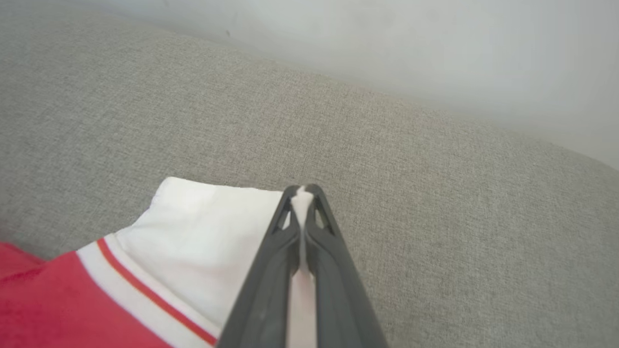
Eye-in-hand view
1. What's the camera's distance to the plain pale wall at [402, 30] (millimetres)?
309 mm.
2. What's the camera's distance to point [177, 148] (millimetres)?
197 mm.
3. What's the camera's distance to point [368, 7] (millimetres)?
301 mm.
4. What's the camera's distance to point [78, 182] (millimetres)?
174 mm.
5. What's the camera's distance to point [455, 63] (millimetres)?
319 mm.
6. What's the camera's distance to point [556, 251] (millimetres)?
188 mm.
